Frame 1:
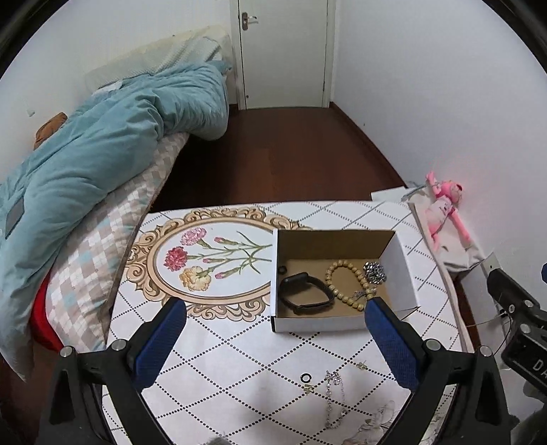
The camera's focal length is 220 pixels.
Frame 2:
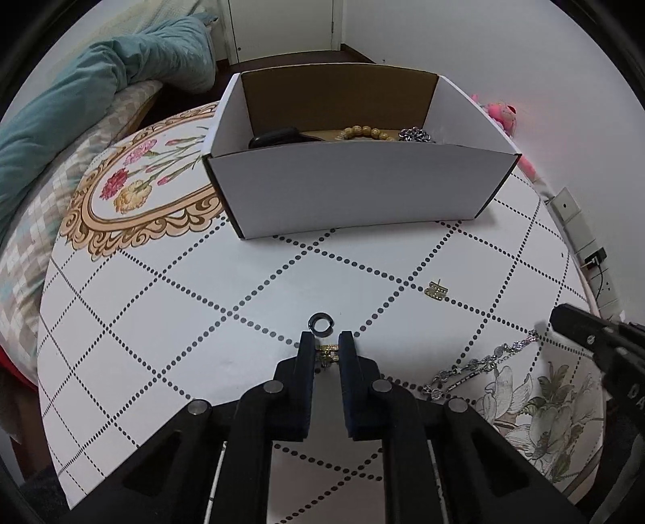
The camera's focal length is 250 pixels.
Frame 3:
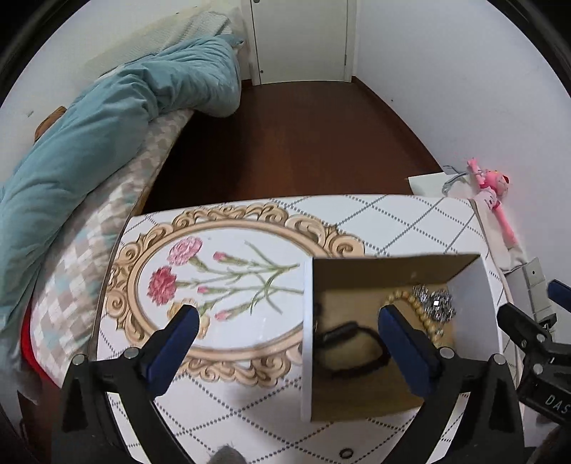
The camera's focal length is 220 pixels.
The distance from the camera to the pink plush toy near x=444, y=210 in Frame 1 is 63 centimeters.
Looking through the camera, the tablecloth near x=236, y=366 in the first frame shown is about 23 centimeters away.
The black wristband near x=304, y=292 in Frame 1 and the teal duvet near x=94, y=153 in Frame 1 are 49 centimeters apart.
